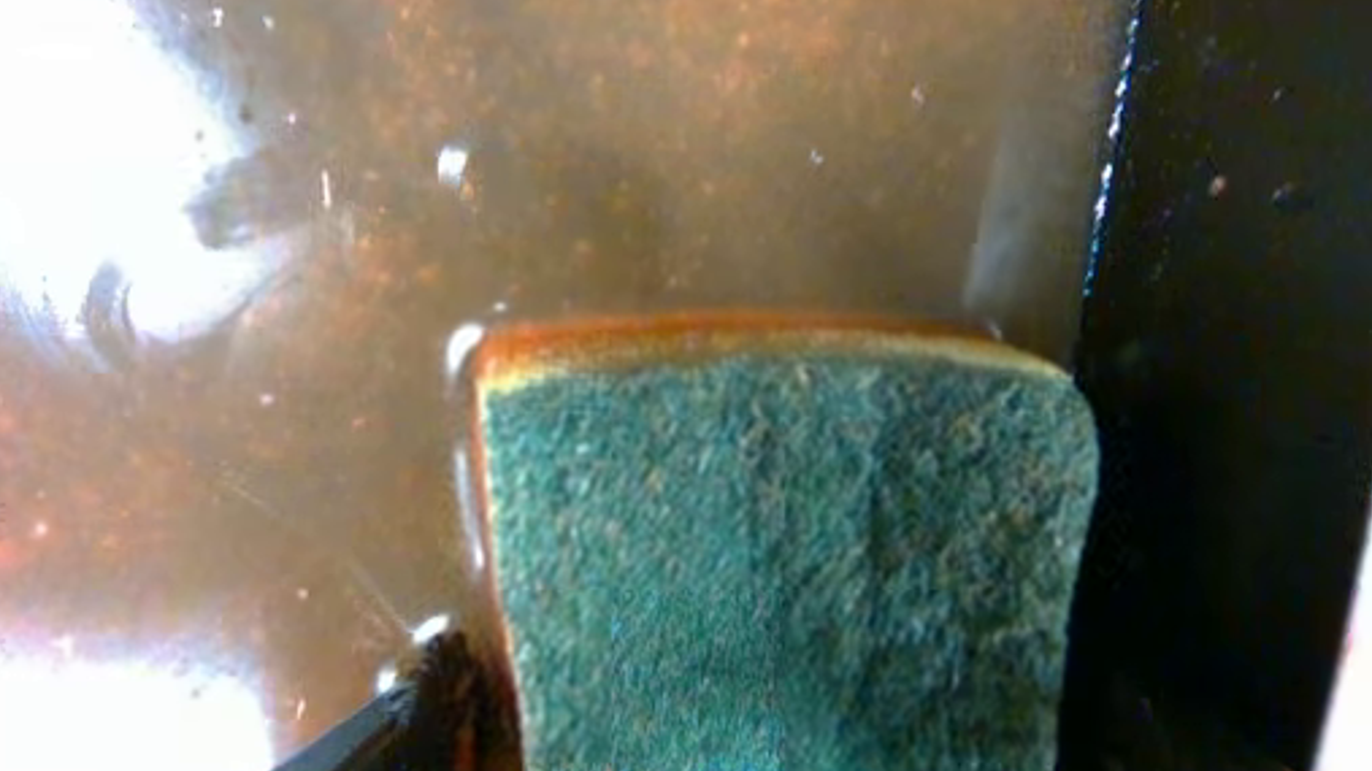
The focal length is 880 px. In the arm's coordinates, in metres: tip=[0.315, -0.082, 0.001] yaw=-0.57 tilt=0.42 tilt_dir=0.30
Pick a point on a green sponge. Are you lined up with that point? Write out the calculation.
Green sponge: pixel (794, 491)
Going straight down, the gripper lands at: (778, 697)
Offset right in the image: about -0.002 m
Offset up in the image: about 0.025 m
Image right, in the arm's axes = (cos(yaw), sin(yaw)) = (cos(-0.57), sin(-0.57)) = (0.842, -0.540)
Image up, in the arm's axes = (-sin(yaw), cos(yaw)) = (0.540, 0.842)
Move = offset right * image right + offset up * image up = -0.002 * (0.842, -0.540) + 0.025 * (0.540, 0.842) = (0.012, 0.022) m
Goal = tip + move = (0.315, -0.082) + (0.012, 0.022) = (0.327, -0.060) m
Length of the move = sqrt(0.012^2 + 0.022^2) = 0.025 m
Lined up (within 0.02 m)? 0.025 >= 0.02, so no
